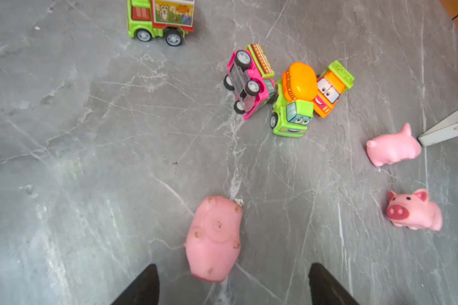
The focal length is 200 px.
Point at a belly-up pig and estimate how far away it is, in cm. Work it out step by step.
Location: (214, 237)
Endpoints: (189, 229), (240, 248)
Apparent size = sqrt((240 - 189)^2 + (248 - 229)^2) = 54 px
Real size: about 3.1 cm
Depth = focal length * real size / apparent size = 200 * 3.1 / 54 = 11.5 cm
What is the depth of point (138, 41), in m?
0.16
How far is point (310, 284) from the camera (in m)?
0.10
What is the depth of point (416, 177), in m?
0.22
